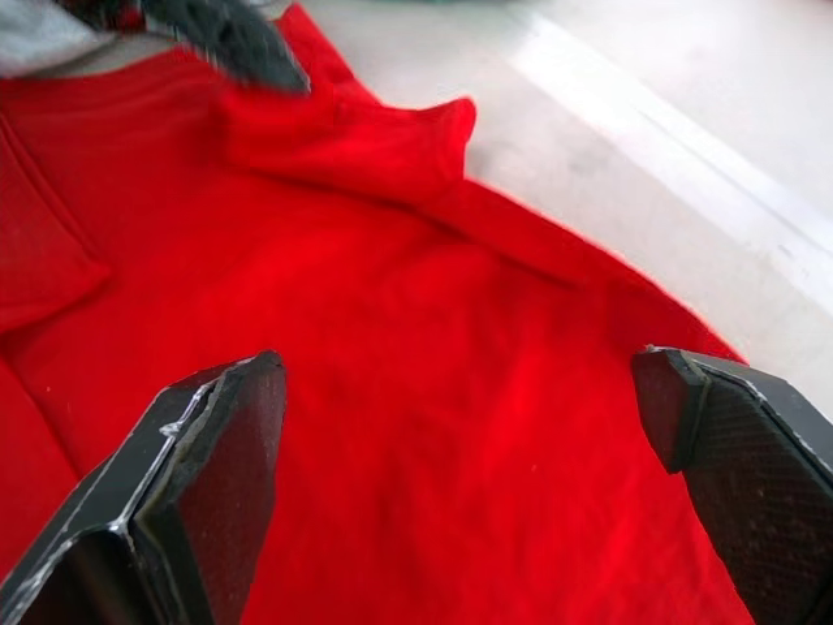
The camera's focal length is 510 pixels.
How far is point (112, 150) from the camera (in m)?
0.21
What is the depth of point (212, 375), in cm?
7.7
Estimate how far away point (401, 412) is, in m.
0.17
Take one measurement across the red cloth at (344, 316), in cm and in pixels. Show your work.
Actual span ~ 22.9 cm
Opposite edges: (52, 316), (691, 316)
Span in the image = 691 - 52 = 639 px
